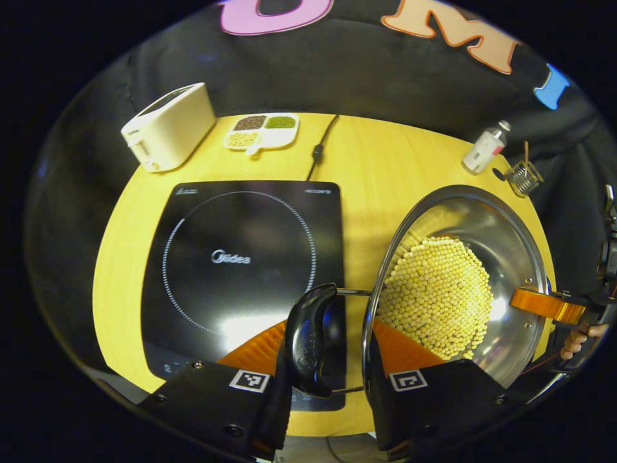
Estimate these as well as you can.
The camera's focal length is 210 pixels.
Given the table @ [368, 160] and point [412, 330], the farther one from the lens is the table @ [368, 160].
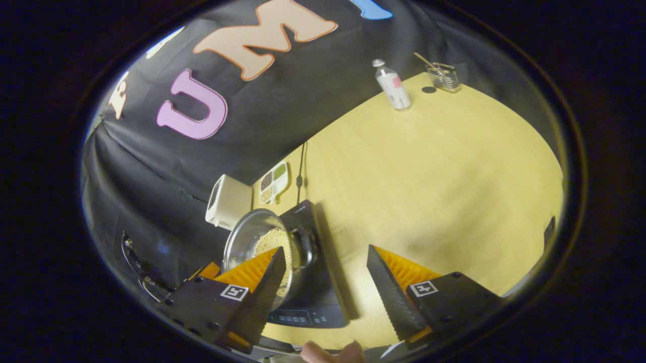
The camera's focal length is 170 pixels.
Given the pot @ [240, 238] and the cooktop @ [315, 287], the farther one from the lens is the pot.
